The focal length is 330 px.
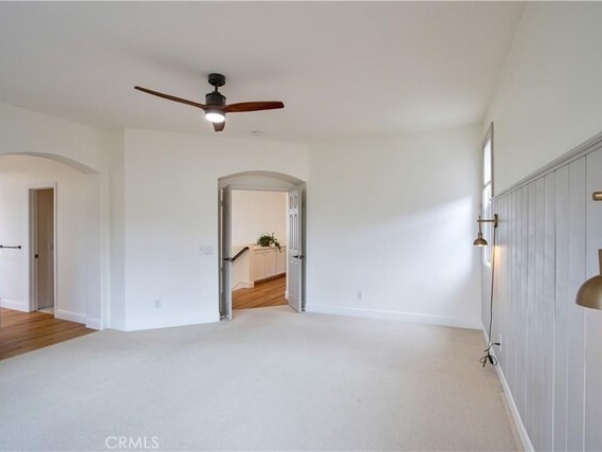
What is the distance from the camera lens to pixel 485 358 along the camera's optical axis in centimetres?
324

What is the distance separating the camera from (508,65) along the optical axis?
2.59m

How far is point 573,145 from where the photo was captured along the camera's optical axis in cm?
133

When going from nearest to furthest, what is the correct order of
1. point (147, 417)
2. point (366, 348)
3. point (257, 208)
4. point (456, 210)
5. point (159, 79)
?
point (147, 417) < point (159, 79) < point (366, 348) < point (456, 210) < point (257, 208)

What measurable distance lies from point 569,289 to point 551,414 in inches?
26.8

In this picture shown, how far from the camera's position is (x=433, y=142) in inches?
183

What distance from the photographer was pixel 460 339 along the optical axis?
4.01 metres

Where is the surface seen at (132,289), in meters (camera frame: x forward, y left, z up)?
(4.66, 2.34, -0.89)

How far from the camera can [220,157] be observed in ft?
16.7

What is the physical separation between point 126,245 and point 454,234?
461 centimetres

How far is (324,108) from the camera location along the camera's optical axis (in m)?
3.79

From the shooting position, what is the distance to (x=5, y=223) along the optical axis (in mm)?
5912

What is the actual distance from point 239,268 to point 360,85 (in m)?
5.96

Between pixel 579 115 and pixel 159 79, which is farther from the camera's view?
pixel 159 79

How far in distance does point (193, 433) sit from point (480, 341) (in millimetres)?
3371

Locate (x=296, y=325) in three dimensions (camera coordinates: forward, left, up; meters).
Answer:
(4.79, 0.05, -1.46)

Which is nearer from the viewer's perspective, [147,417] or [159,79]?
[147,417]

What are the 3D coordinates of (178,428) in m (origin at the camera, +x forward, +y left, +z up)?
(2.38, 0.88, -1.45)

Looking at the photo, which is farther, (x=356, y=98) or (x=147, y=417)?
(x=356, y=98)

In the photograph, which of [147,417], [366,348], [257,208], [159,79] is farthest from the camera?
[257,208]

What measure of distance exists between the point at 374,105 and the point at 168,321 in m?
4.06

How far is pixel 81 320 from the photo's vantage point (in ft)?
16.7

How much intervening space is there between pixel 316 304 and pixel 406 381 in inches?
105
